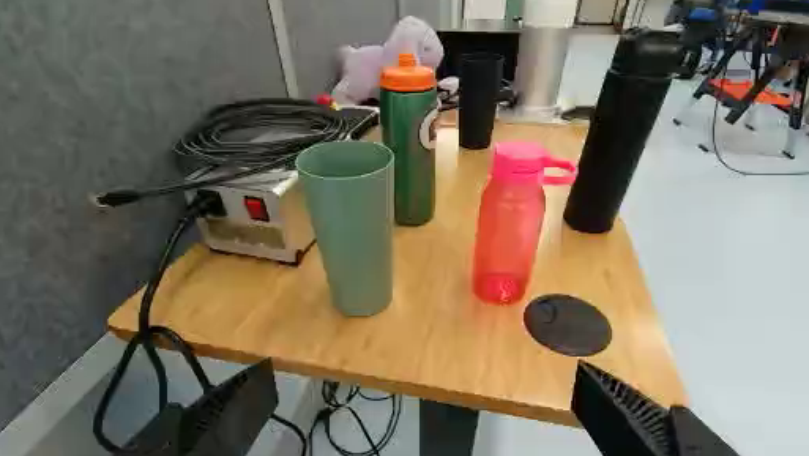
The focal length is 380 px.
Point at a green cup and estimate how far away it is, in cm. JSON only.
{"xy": [360, 275], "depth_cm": 37.7}
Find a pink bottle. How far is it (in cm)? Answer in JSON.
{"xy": [511, 213], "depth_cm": 36.2}
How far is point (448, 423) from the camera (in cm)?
49.3
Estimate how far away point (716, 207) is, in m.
2.033
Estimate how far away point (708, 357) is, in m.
1.244
